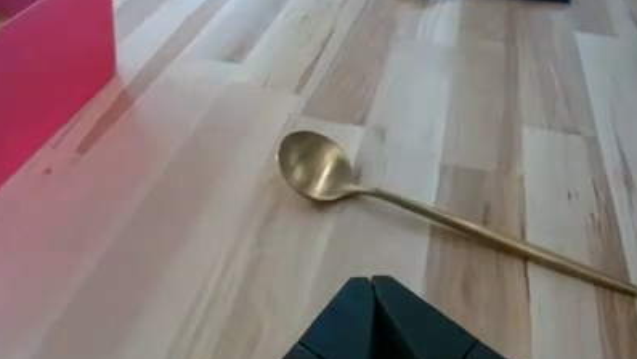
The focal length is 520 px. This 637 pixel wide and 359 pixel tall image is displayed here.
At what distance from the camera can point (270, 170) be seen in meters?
0.265

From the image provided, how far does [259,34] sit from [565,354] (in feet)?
0.936

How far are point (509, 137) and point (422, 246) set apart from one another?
104mm

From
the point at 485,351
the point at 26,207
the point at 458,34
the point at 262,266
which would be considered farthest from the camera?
the point at 458,34

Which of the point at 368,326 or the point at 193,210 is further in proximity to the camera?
the point at 193,210

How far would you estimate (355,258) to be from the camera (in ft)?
0.733

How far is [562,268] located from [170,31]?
0.297 m

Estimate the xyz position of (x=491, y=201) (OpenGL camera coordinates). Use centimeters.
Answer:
(8.5, -1.1, -25.4)

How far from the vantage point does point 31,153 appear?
266 millimetres

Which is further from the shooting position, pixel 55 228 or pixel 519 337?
pixel 55 228

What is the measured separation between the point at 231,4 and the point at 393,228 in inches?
10.05

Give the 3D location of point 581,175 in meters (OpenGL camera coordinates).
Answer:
(0.139, 0.002, -0.272)

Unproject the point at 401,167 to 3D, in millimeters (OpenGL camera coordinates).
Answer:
(44, 6, -271)

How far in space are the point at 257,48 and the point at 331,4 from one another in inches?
3.64

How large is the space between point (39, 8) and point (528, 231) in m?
0.248

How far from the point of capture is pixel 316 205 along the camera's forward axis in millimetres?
247

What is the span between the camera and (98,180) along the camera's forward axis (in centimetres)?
25.5

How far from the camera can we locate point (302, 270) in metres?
0.218

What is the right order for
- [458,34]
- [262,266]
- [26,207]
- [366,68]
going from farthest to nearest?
1. [458,34]
2. [366,68]
3. [26,207]
4. [262,266]

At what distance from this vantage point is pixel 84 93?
0.975ft

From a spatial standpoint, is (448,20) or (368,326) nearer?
(368,326)

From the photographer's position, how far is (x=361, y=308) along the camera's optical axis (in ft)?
0.280

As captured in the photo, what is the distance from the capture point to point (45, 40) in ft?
0.833
